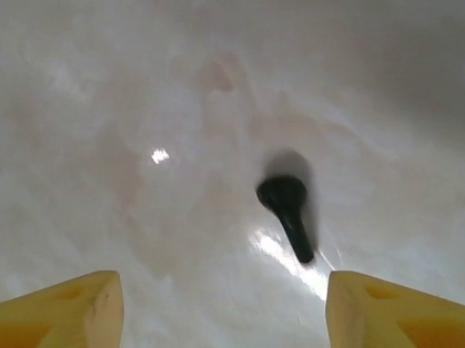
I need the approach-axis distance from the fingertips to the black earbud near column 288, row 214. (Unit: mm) Moving straight along its axis, the tool tip reaches the level of the black earbud near column 288, row 214 after 44 mm.
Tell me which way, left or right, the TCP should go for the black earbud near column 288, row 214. Relative to the gripper, the black earbud near column 288, row 214 is on the right.
